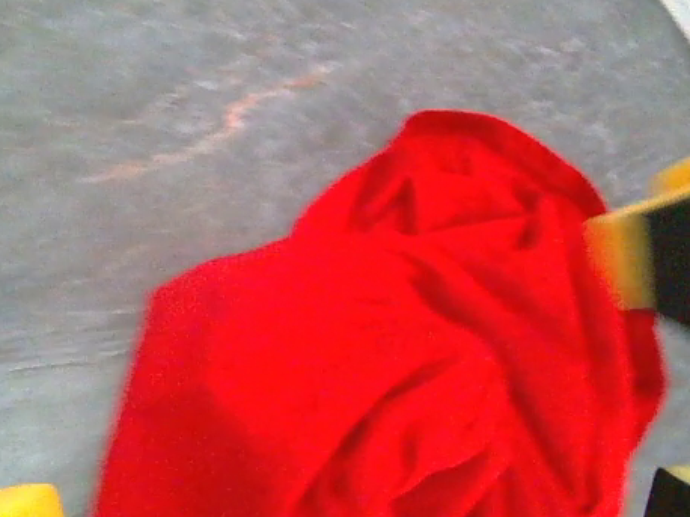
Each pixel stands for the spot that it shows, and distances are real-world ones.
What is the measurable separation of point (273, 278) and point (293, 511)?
10.4cm

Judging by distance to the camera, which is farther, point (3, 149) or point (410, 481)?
point (3, 149)

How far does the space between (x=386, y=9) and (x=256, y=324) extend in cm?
30.6

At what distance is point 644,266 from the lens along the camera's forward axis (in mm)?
201

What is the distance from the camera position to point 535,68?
485mm

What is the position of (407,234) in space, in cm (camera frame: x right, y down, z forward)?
(3.8, -1.4, 36.3)

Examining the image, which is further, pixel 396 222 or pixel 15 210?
pixel 396 222

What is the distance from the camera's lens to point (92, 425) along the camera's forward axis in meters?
0.285

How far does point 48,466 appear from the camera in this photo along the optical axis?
0.272m

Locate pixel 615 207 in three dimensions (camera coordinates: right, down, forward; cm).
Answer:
(20.7, -3.9, 45.4)

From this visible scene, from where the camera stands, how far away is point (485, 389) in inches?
9.98

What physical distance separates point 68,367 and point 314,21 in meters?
0.287

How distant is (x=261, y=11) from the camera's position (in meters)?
0.418

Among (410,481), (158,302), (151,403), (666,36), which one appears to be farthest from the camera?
(666,36)

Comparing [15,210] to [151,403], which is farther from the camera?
[15,210]

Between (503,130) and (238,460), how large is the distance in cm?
29.4

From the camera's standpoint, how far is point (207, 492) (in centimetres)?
23.3

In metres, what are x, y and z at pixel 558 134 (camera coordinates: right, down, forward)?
(0.166, -0.096, 0.464)

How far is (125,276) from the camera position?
31.8 cm

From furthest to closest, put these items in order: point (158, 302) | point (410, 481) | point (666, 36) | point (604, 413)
1. point (666, 36)
2. point (604, 413)
3. point (158, 302)
4. point (410, 481)

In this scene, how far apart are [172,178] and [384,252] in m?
0.133

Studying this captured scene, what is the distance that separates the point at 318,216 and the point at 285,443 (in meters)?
0.162

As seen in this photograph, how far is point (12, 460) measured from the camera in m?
0.269
